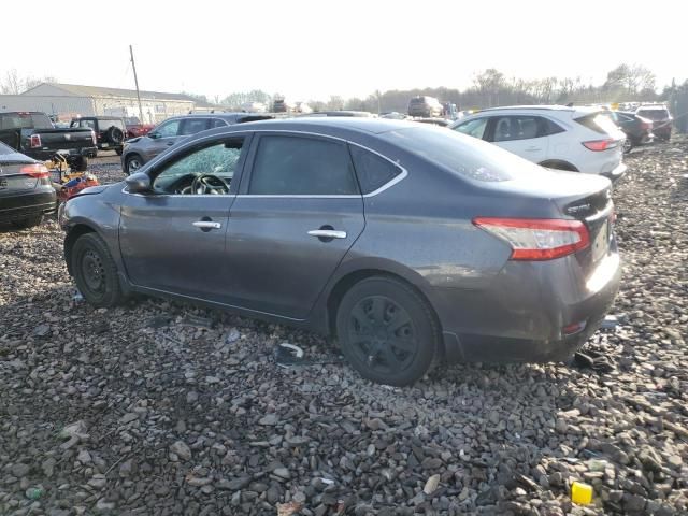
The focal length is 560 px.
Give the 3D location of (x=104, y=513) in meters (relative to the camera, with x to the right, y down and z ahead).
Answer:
(-1.11, 1.18, 2.57)

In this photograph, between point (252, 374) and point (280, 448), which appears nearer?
point (280, 448)

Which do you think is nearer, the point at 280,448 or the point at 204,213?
the point at 280,448

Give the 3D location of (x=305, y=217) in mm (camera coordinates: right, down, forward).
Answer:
(-245, -259, 3572)

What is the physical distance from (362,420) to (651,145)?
76.8ft

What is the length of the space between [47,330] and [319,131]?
280 cm

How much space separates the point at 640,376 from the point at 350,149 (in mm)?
2354

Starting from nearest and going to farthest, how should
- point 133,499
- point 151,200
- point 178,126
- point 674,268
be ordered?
1. point 133,499
2. point 151,200
3. point 674,268
4. point 178,126

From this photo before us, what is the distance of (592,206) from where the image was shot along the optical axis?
3.21 metres

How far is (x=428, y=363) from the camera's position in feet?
10.8

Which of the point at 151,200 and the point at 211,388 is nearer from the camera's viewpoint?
the point at 211,388

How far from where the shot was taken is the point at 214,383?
3672 millimetres

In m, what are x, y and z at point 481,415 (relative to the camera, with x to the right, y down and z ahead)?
(0.79, 0.90, 3.19)

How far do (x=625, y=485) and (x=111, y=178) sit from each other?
14.7m

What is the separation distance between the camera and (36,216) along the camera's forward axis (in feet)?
27.1

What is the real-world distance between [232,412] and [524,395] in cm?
176

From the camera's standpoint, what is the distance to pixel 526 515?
93.7 inches

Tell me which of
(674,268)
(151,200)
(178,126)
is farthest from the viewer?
(178,126)

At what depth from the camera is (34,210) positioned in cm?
806

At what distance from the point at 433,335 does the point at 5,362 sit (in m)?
3.08

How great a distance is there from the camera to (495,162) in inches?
143

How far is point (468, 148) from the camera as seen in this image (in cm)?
374

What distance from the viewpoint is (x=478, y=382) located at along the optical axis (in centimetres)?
352
